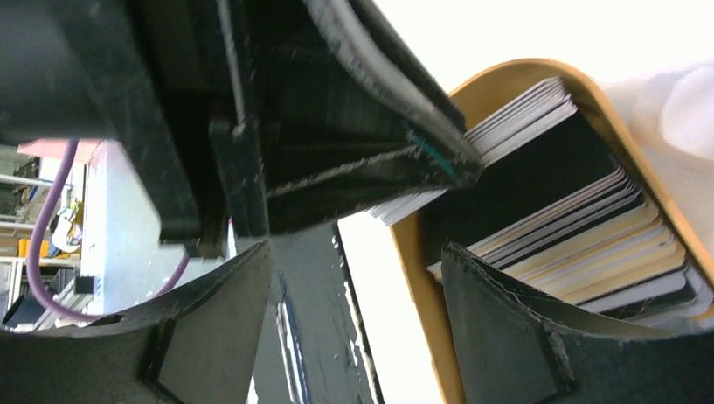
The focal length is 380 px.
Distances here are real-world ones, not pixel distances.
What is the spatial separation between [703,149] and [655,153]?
0.024 meters

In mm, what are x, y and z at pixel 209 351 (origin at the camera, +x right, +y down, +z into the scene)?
(-34, 34, 86)

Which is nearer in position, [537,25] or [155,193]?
[155,193]

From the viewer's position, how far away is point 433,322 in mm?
166

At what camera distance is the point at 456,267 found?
124 mm

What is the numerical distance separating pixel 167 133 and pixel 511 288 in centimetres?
8.7

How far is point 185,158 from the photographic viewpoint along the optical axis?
0.269ft

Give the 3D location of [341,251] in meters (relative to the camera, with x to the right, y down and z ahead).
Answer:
(-0.011, 0.034, 0.261)

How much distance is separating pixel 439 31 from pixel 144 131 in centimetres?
21.0

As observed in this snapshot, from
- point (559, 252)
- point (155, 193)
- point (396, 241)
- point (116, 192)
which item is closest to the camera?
point (155, 193)

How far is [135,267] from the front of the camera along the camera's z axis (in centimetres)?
49.7

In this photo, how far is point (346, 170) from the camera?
11.3cm

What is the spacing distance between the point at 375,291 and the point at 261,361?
12.3cm

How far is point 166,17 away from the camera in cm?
6.5

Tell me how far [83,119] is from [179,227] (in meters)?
0.032

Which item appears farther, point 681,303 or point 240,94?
point 681,303

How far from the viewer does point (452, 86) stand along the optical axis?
22.3 cm

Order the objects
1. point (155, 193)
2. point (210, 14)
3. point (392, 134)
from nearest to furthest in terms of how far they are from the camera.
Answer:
1. point (210, 14)
2. point (155, 193)
3. point (392, 134)

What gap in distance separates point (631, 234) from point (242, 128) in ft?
0.430

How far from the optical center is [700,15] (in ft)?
0.498

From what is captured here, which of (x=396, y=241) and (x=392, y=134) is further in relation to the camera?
(x=396, y=241)

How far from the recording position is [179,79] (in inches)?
2.90

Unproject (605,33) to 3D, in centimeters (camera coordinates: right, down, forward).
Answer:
(11.5, -7.8, 17.4)
